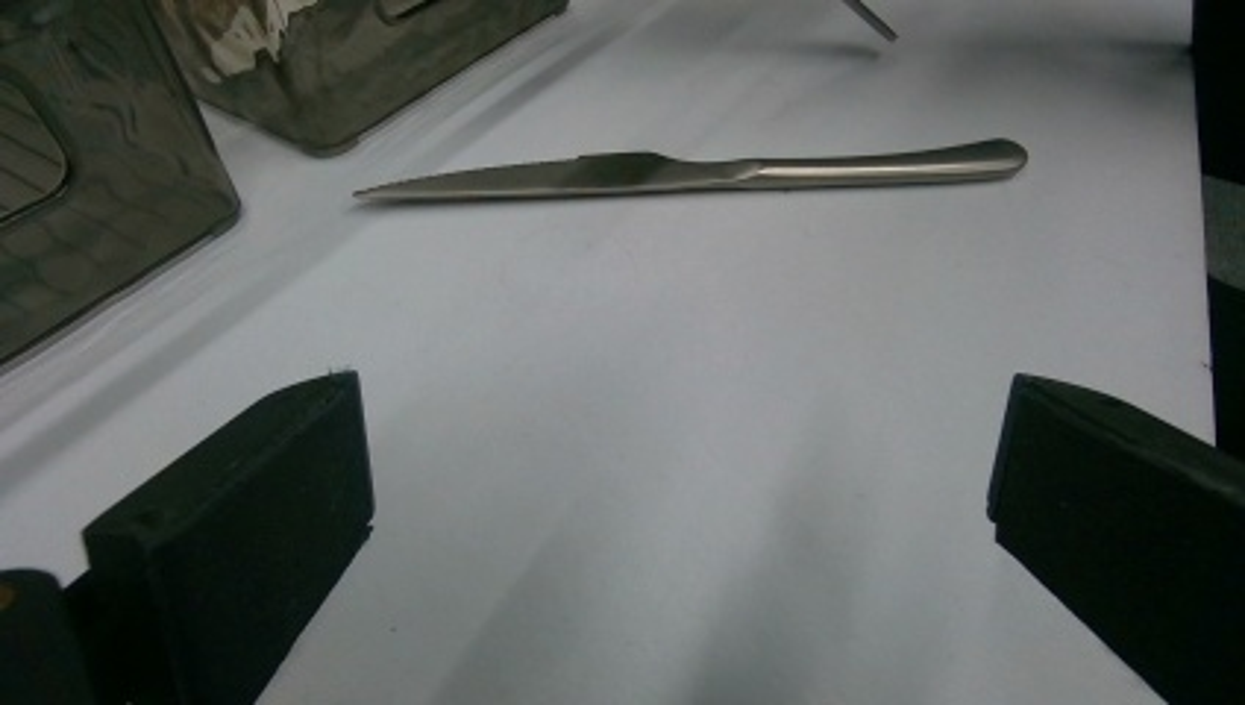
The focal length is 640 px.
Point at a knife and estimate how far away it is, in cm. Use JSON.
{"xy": [629, 171], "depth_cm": 21.5}
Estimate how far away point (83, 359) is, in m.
0.16
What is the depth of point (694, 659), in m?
0.13
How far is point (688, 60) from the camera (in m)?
0.27
